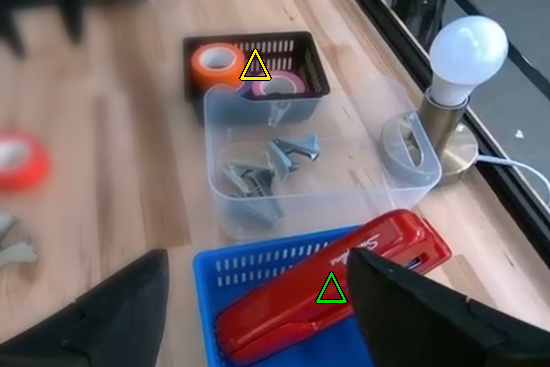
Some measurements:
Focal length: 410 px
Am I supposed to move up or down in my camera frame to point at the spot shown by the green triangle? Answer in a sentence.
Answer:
In the camera picture, the vertical way to aim at the spot shown by the green triangle is down.
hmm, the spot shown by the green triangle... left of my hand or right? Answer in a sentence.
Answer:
Measured against the claw, the spot shown by the green triangle lies right.
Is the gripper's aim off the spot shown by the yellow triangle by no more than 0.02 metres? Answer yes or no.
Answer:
No
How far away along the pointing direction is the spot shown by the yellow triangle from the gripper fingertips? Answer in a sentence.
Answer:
Along the tool axis, the spot shown by the yellow triangle sits beyond the tool tip by 0.44 metres.
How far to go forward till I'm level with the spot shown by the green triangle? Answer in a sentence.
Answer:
Along where the gripper points, the separation between its tips and the spot shown by the green triangle is 0.13 metres.
